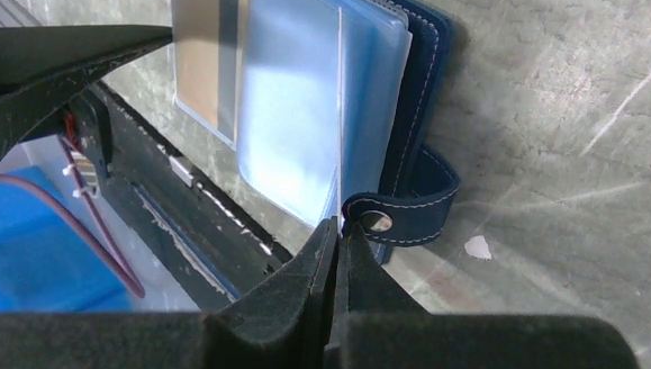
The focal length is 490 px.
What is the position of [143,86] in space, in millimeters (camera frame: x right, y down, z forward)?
(-120, -65, 329)

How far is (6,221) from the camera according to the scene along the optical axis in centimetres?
58.0

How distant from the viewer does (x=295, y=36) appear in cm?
16.6

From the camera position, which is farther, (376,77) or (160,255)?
(160,255)

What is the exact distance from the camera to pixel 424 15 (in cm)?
13.8

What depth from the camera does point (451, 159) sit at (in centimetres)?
15.2

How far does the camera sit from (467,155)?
147 mm

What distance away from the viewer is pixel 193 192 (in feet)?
1.055

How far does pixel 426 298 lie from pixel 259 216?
0.112 m

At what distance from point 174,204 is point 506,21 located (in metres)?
0.283

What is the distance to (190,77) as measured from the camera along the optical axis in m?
0.234

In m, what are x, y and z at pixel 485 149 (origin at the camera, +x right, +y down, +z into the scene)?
(0.047, -0.011, 0.141)

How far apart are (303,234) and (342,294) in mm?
149

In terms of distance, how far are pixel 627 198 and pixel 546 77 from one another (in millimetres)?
36

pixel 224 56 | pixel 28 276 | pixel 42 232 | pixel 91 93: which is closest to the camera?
pixel 224 56

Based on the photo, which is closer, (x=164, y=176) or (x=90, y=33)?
(x=90, y=33)

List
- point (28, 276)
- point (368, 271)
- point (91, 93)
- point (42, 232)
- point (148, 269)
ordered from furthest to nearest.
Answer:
point (42, 232)
point (28, 276)
point (148, 269)
point (91, 93)
point (368, 271)

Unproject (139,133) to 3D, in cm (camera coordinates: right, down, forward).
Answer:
(-13.3, -3.7, 36.0)

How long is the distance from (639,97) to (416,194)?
0.250 feet

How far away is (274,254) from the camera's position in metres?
0.266

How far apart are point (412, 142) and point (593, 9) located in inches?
2.62

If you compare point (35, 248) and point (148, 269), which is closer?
point (148, 269)

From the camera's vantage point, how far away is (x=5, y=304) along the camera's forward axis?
0.490 metres
